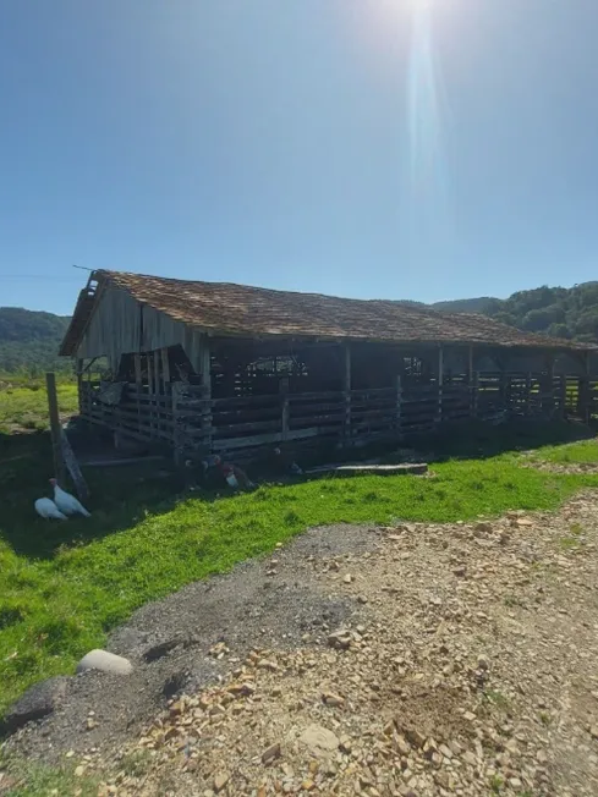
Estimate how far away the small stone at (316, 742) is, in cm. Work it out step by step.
Edges: (304, 729), (337, 752)
Actual span ≈ 26.3 cm
Span in pixels = sqrt((337 - 304)^2 + (752 - 729)^2) = 40 px
Focal length ≈ 470 px
Depth = focal length * actual span / span in pixels = 470 * 26.3 / 40 = 309.0 cm
